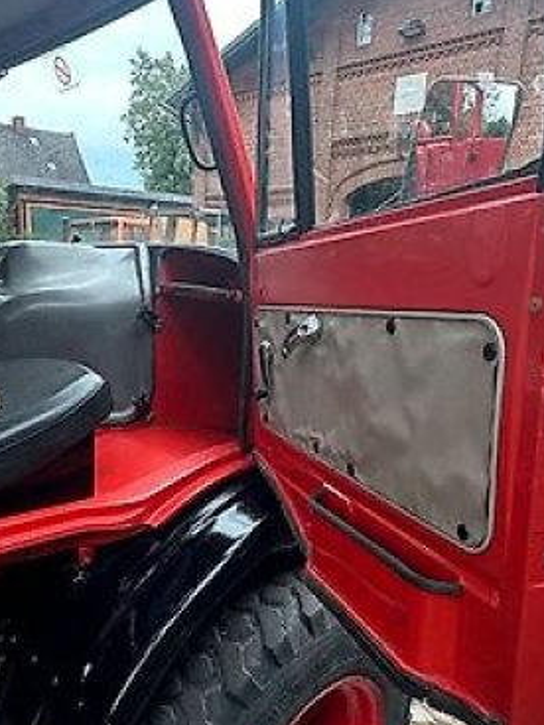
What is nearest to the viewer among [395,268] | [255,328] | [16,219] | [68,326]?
[395,268]

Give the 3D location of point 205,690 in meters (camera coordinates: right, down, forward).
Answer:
(-0.14, 0.70, 1.43)

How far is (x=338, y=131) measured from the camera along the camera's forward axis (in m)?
1.67

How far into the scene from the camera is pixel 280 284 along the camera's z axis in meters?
1.63

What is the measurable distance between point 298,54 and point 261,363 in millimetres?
696

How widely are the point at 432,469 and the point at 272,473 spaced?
2.06 feet

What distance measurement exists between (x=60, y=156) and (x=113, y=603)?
27.0 metres

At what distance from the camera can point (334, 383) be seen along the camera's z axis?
4.65 ft

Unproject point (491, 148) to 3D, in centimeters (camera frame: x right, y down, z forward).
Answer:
(34, -32, 119)

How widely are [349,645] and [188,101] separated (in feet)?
4.42

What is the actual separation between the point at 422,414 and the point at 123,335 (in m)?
1.27

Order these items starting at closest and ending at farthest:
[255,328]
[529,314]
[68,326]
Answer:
[529,314] < [255,328] < [68,326]

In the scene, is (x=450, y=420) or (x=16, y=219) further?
(x=16, y=219)

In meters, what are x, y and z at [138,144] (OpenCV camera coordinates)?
(-3.67, -5.77, 20.26)

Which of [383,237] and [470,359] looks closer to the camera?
[470,359]

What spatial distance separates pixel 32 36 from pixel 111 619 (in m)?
1.69

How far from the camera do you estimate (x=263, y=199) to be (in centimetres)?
182

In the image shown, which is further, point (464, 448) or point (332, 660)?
point (332, 660)

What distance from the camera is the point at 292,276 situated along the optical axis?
1.57 m

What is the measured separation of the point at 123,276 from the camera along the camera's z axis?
88.9 inches

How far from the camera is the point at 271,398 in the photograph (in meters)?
1.72

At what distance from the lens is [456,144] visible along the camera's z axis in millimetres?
1291

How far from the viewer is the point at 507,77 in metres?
1.24
